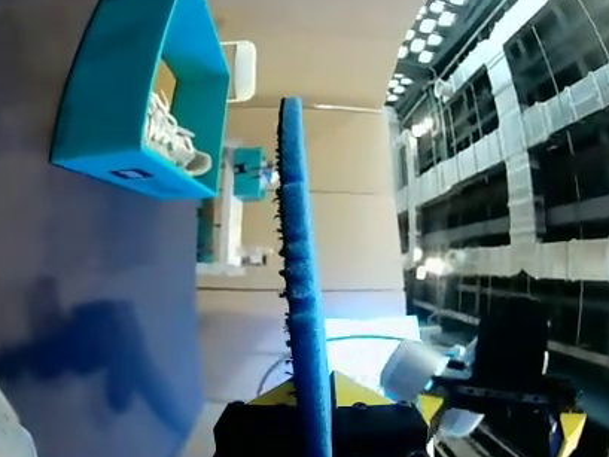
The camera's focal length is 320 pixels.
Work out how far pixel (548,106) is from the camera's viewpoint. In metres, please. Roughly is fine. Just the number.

3.3

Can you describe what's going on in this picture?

A gripper with yellow and black parts holds a thin, flexible blue item edge-on, near an open teal box with a white laced shoe inside, with another robot gripper off to the right.

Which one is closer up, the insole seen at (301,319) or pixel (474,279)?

insole seen at (301,319)

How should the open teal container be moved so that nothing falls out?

Keep it level, opening facing up

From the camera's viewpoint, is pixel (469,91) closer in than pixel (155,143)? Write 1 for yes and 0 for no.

0

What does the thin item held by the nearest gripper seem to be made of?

Soft foam or fabric

